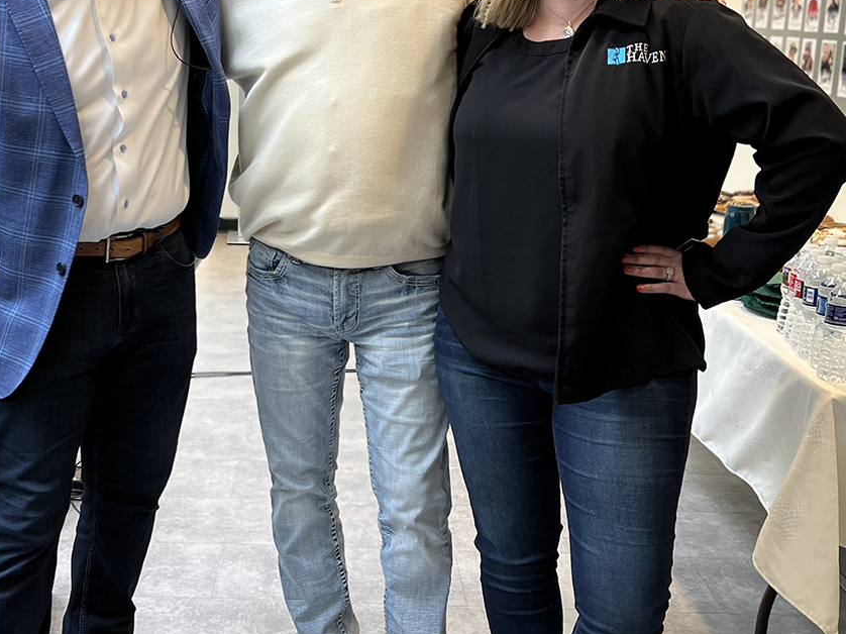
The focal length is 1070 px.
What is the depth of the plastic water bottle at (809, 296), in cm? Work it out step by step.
Edges: (826, 245), (794, 353)
Real span ≈ 24.5 cm
Apparent span = √((826 − 794)² + (353 − 245)²) = 113 px
Depth = focal length × real span ÷ apparent span = 1070 × 24.5 ÷ 113 = 232.0 cm
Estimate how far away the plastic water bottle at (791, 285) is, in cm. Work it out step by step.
Edges: (802, 247), (783, 334)
Real span ≈ 20.3 cm
Apparent span = √((802 − 783)² + (334 − 247)²) = 89 px
Depth = focal length × real span ÷ apparent span = 1070 × 20.3 ÷ 89 = 244.1 cm
